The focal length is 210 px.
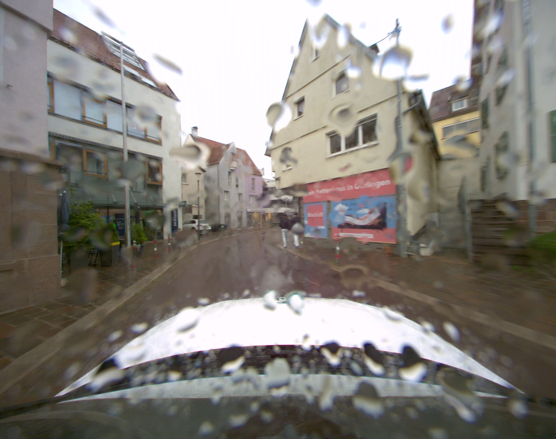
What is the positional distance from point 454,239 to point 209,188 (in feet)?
89.1

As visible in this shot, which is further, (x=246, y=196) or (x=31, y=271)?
(x=246, y=196)

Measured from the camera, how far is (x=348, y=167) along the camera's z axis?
907 centimetres

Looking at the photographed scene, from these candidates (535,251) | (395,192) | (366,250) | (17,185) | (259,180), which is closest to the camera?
(17,185)

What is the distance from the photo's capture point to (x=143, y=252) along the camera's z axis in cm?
951

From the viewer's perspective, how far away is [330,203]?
1006cm

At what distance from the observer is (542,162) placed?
547 centimetres

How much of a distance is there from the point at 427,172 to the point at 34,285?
14.5 meters

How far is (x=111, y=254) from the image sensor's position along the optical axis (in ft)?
22.0

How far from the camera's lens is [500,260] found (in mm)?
5271

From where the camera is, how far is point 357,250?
342 inches

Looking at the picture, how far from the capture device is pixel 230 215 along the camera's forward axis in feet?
99.7

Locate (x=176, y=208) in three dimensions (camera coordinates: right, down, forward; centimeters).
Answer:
(-829, -79, 1642)

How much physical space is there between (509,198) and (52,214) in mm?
11683

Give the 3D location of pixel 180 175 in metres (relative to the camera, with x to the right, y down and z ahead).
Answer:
(-8.26, -3.42, 16.89)

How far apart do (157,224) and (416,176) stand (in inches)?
650

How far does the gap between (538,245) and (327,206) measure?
21.9ft

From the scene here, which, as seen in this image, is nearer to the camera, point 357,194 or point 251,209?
point 357,194

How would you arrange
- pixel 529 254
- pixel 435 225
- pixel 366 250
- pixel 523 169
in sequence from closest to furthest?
pixel 529 254 < pixel 523 169 < pixel 366 250 < pixel 435 225

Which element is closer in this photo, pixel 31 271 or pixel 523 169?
pixel 31 271

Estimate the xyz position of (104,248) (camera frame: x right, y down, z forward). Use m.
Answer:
(-5.66, 0.94, 6.63)

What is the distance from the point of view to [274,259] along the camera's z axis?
25.7 ft

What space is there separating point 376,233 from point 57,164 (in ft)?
30.6
